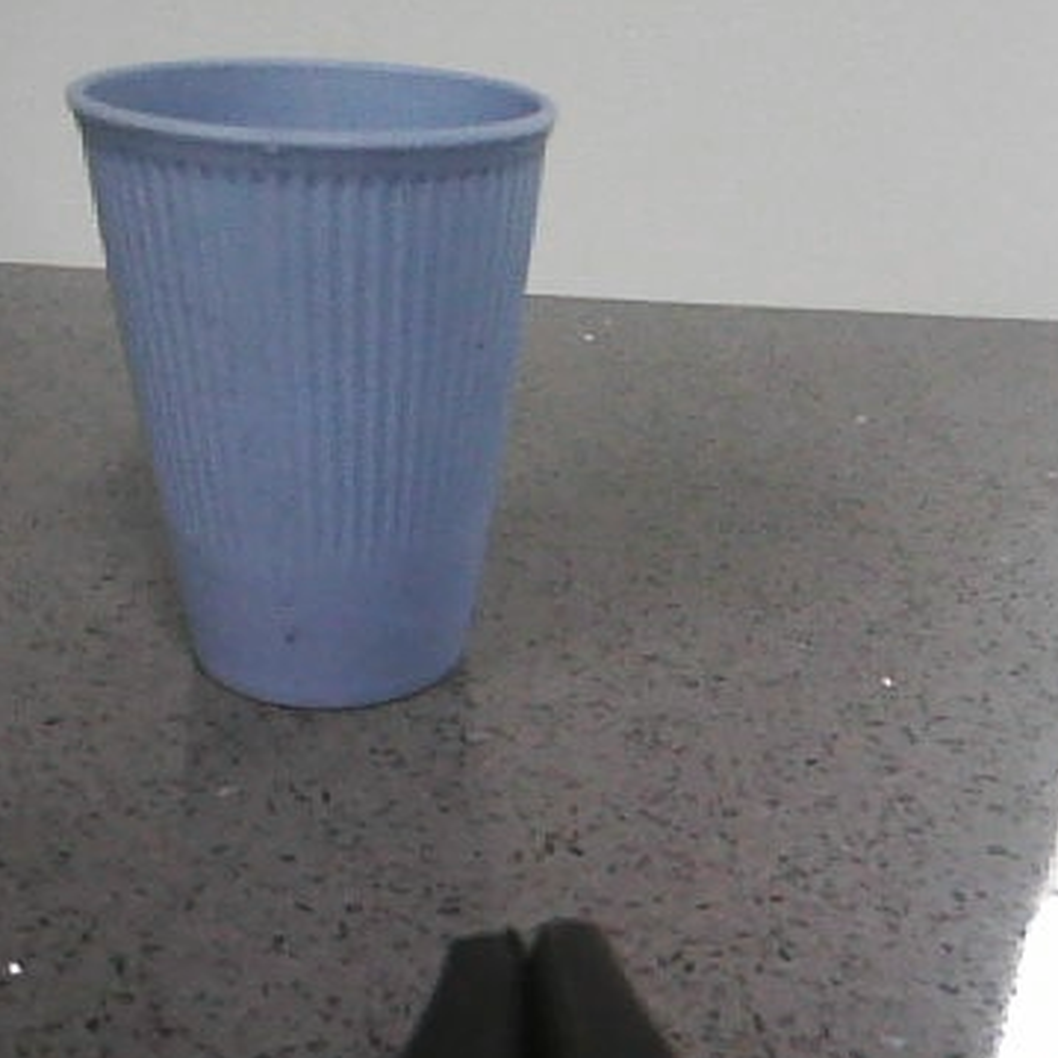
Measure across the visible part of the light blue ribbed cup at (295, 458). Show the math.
True size: about 12.6 cm
Edge pixels: (286, 702), (312, 63)
Size in pixels = sqrt((312 - 286)^2 + (702 - 63)^2) = 640 px
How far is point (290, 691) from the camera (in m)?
0.278
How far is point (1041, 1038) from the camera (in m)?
0.212
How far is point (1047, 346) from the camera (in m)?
0.509
